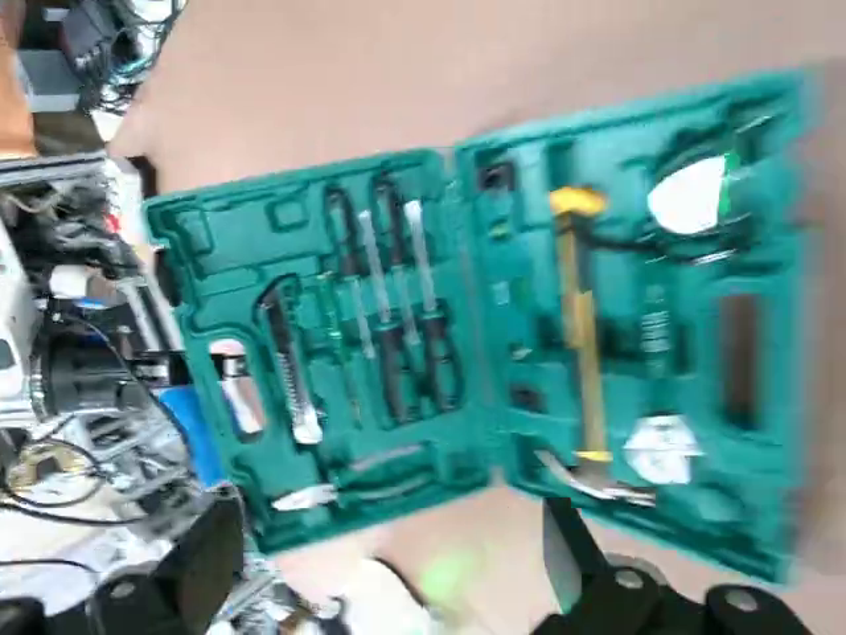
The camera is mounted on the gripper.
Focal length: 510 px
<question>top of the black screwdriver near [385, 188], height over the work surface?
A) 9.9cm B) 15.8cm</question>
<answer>A</answer>
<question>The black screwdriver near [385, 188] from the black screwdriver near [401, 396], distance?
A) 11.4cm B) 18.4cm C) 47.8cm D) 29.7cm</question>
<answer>B</answer>
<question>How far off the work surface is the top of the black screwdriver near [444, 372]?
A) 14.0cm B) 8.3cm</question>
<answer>B</answer>
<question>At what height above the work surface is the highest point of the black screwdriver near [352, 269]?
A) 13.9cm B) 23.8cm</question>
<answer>A</answer>
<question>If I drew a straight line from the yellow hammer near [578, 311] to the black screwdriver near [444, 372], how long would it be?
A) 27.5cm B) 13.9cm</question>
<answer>B</answer>
